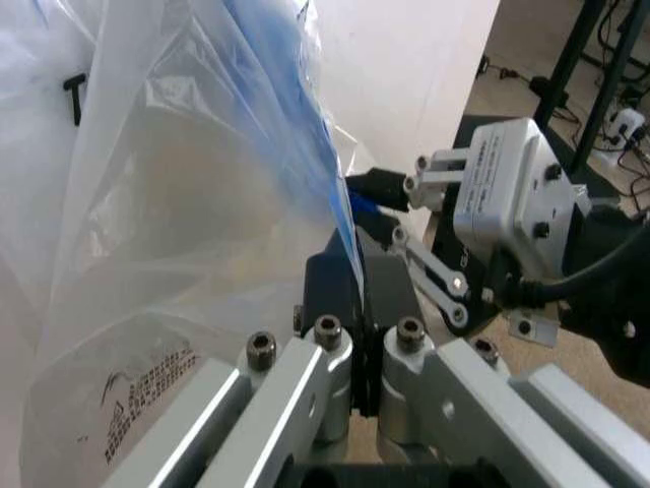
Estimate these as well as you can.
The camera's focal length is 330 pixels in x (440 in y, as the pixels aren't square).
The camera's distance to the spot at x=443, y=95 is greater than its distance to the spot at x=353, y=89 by 11.2 centimetres.
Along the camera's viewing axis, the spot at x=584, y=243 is 16.1 centimetres out.
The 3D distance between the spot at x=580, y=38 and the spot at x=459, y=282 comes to 135.4 centimetres.
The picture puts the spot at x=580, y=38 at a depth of 113.1 centimetres.
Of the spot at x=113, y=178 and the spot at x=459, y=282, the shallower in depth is the spot at x=459, y=282.
